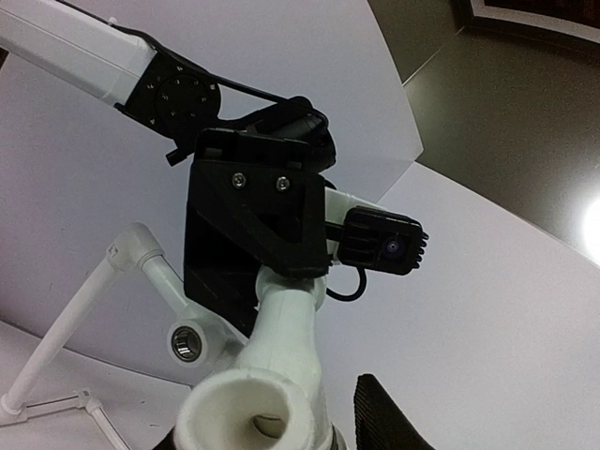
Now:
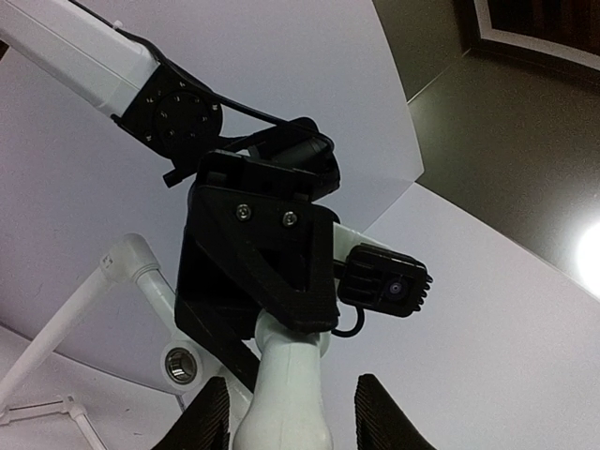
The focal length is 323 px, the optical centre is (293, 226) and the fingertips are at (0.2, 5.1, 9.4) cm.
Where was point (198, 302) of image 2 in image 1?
[204, 269]
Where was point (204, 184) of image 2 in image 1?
[202, 159]
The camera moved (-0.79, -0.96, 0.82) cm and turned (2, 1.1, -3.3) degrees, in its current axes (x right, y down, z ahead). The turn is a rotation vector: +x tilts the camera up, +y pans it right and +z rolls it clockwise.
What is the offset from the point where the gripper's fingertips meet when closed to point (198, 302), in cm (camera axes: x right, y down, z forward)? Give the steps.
In image 1: (204, 269)
Lens distortion: too large to triangulate
Estimated depth ≈ 14.1 cm
Right of the camera ≈ -4.4 cm
Down from the camera ≈ 3.5 cm
Offset = (right, down, depth) - fingertips = (-4.4, 3.5, 14.1) - (0.2, 5.1, 9.4) = (-4.6, -1.6, 4.7) cm
Between the fingers? no
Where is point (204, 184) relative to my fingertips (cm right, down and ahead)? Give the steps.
In image 1: (202, 159)
Lens distortion: too large to triangulate
Estimated depth ≈ 15.1 cm
Right of the camera = (x - centre x) × depth / focal length = (204 - 293) × 15.1 / 323 = -4.2 cm
Down from the camera = (y - centre y) × depth / focal length = (184 - 226) × 15.1 / 323 = -2.0 cm
Offset = (right, down, depth) - fingertips = (-4.2, -2.0, 15.1) - (0.2, 5.1, 9.4) = (-4.4, -7.1, 5.7) cm
Between the fingers? no
